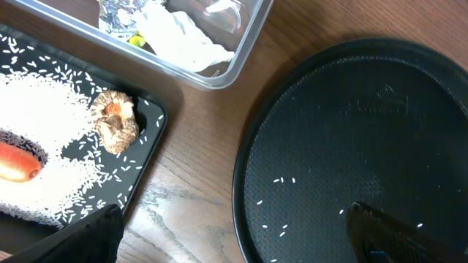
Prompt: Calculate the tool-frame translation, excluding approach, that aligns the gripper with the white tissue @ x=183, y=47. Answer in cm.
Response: Left by 5.4 centimetres, up by 4.3 centimetres

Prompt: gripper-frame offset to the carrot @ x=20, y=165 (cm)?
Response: Left by 20.9 centimetres, down by 5.7 centimetres, forward by 11.9 centimetres

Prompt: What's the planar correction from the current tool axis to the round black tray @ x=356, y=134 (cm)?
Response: Right by 14.9 centimetres, down by 5.9 centimetres

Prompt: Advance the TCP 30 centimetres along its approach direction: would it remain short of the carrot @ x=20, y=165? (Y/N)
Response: N

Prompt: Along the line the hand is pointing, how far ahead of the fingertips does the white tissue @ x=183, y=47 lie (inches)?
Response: Around 7.4 inches

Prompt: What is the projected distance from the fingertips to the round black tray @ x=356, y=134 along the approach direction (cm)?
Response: Around 19.0 centimetres

